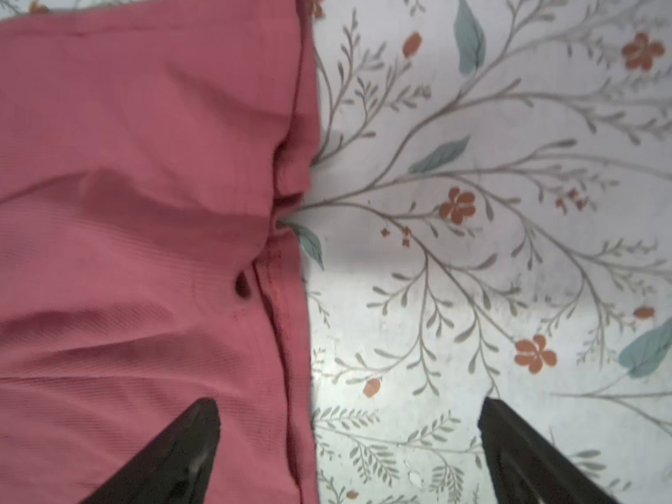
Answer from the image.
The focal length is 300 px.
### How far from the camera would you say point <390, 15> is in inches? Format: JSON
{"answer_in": 4.9}

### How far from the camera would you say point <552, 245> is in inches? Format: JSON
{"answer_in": 5.0}

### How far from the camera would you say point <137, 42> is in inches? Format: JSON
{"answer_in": 5.7}

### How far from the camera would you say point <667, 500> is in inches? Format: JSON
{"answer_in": 5.3}

